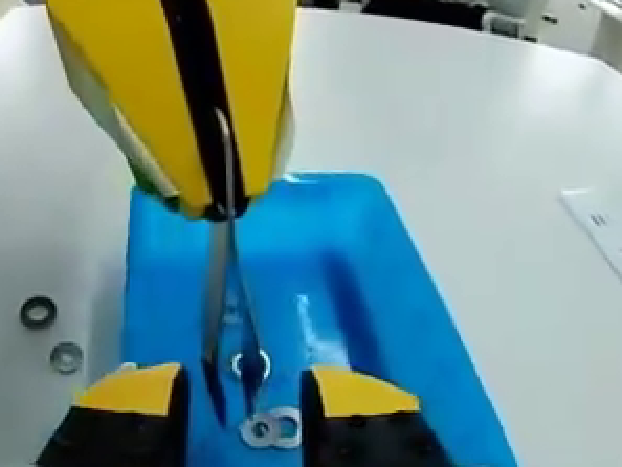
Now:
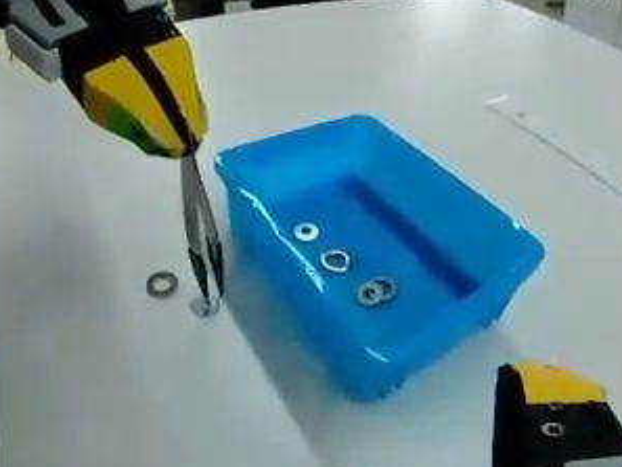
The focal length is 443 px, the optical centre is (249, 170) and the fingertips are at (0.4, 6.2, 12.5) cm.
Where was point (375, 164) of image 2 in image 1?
[365, 246]
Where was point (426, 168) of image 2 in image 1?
[414, 273]
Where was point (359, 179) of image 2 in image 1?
[341, 258]
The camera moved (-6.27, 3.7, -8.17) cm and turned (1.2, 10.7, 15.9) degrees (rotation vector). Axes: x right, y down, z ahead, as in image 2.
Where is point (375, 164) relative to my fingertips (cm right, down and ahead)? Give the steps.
Match in image 1: (365, 246)
Lens distortion: small
Corrected for the turn = (365, 246) rotated by (-1.2, -10.7, -15.9) degrees = (298, 230)
Disparity in x = 298 - 375 = -77 px
Pixels from centre = 298 - 249 = 49 px
Depth = (focal length × move right - pixels from centre × move ahead) / disparity = (443 × (-6.27) - 49 × (-8.17)) / (-77) = (-2777.61 - (-400.33)) / (-77) = -2377.28 / (-77) = 30.9 cm
Right of the camera ≈ 9.1 cm
Down from the camera ≈ -0.5 cm
From the fingertips = (right, down, depth) - fingertips = (9.1, -0.5, 30.9) - (0.4, 6.2, 12.5) = (8.7, -6.7, 18.4) cm
Is that point where the fingertips would close? no
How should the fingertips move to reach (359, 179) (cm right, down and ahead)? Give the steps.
Match in image 1: (341, 258)
Lens distortion: small
Corrected for the turn = (341, 258) rotated by (-1.2, -10.7, -15.9) degrees = (279, 248)
Disparity in x = 279 - 359 = -80 px
Pixels from centre = 279 - 249 = 30 px
Depth = (focal length × move right - pixels from centre × move ahead) / disparity = (443 × (-6.27) - 30 × (-8.17)) / (-80) = (-2777.61 - (-245.1)) / (-80) = -2532.51 / (-80) = 31.7 cm
Right of the camera ≈ 8.1 cm
Down from the camera ≈ 0.6 cm
From the fingertips = (right, down, depth) - fingertips = (8.1, 0.6, 31.7) - (0.4, 6.2, 12.5) = (7.7, -5.6, 19.2) cm
Is that point where the fingertips would close? no
